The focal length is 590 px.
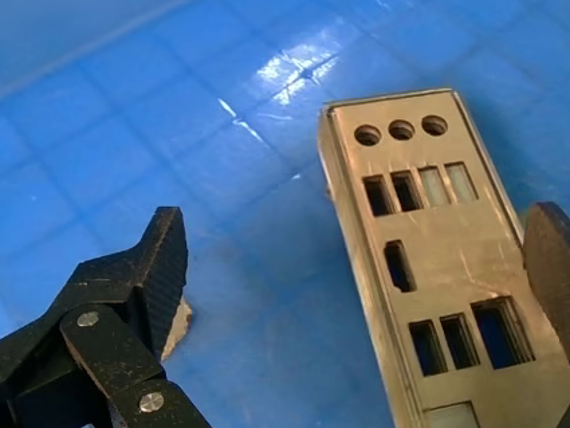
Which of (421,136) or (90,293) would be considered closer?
(90,293)

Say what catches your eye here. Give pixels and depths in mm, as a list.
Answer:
- plate (428, 250): 163 mm

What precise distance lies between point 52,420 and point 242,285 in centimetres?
8.1

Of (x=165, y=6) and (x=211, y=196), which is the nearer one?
(x=211, y=196)

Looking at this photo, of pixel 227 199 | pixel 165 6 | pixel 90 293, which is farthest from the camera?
pixel 165 6

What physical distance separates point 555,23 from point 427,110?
0.091 metres

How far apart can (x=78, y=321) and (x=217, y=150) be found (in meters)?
0.107

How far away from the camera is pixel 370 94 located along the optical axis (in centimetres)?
21.9

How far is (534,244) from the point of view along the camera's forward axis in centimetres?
14.8

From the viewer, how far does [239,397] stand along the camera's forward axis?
0.539 feet

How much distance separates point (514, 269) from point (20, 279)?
0.149 m

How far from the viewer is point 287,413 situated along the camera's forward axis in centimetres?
16.1

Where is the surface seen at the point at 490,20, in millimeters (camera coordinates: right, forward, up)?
(85, 235, 80)

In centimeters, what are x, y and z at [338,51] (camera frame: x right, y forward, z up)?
(2.2, 23.2, 6.5)

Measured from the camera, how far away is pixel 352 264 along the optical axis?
171mm

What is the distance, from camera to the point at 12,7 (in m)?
0.210

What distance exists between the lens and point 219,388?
0.166 m

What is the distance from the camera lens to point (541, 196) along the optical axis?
191mm
